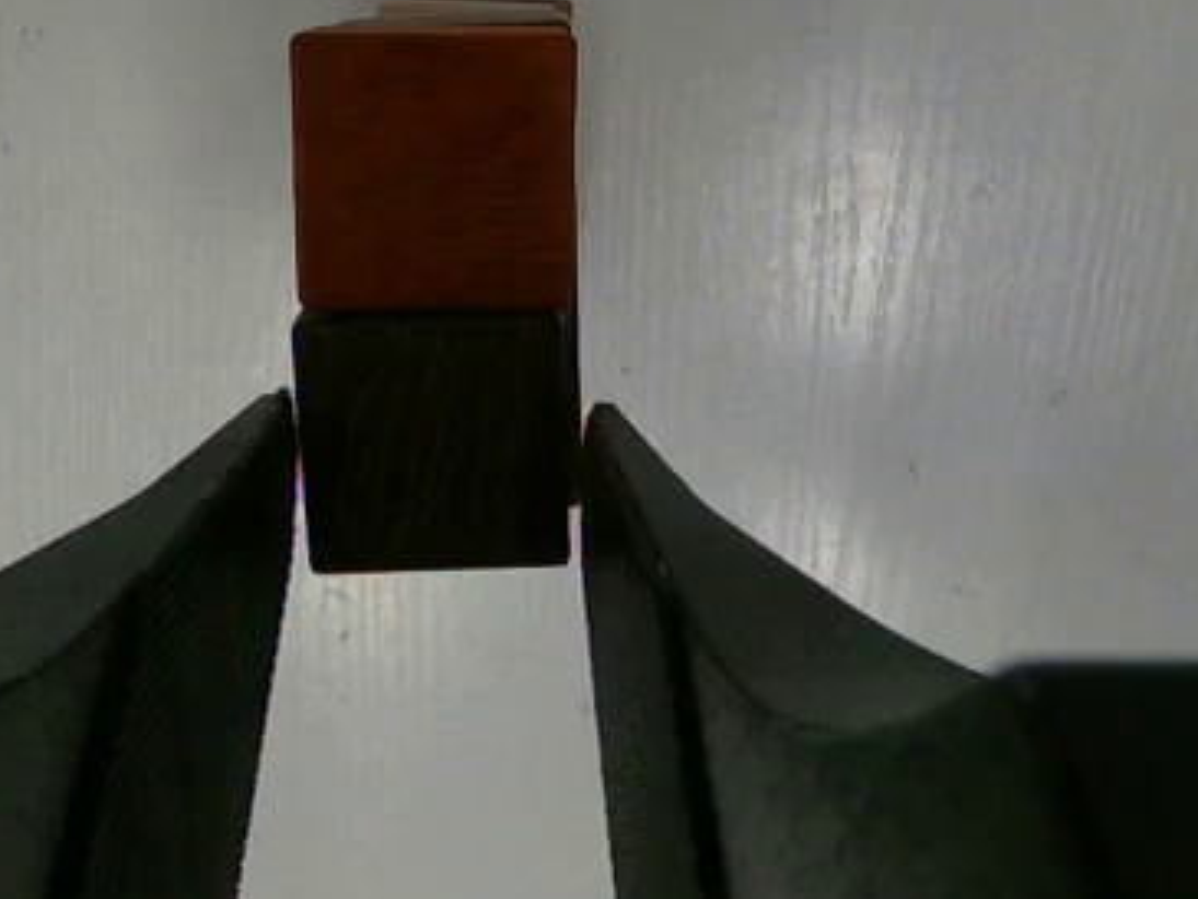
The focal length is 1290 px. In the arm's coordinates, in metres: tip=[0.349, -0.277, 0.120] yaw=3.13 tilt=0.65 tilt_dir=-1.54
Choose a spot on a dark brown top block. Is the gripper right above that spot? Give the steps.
Dark brown top block: pixel (434, 447)
Spot straight below the gripper: (433, 423)
Gap right in the picture ≈ 0.001 m
Gap up in the picture ≈ -0.001 m
Picture right, in the arm's axes = (cos(yaw), sin(yaw)) = (cos(3.13), sin(3.13)) = (-1.000, 0.012)
Picture up, in the arm's axes = (-sin(yaw), cos(yaw)) = (-0.012, -1.000)
Move = gap right × picture right + gap up × picture up = 0.001 × (-1.000, 0.012) + (-0.001) × (-0.012, -1.000) = (-0.001, 0.001) m
Goal = tip + move = (0.349, -0.277) + (-0.001, 0.001) = (0.348, -0.276) m
Length of the move = √((-0.001)² + 0.001²) = 0.001 m
Lined up (within 0.02 m)? 0.001 < 0.02, so yes
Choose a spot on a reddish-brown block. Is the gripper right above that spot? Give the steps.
Reddish-brown block: pixel (434, 165)
Spot straight below the gripper: (433, 423)
Gap right in the picture ≈ 0.001 m
Gap up in the picture ≈ 0.031 m
Picture right, in the arm's axes = (cos(yaw), sin(yaw)) = (cos(3.13), sin(3.13)) = (-1.000, 0.012)
Picture up, in the arm's axes = (-sin(yaw), cos(yaw)) = (-0.012, -1.000)
Move = gap right × picture right + gap up × picture up = 0.001 × (-1.000, 0.012) + 0.031 × (-0.012, -1.000) = (-0.001, -0.031) m
Goal = tip + move = (0.349, -0.277) + (-0.001, -0.031) = (0.348, -0.308) m
Length of the move = √((-0.001)² + (-0.031)²) = 0.031 m
Lined up (within 0.02 m)? 0.031 ≥ 0.02, so no
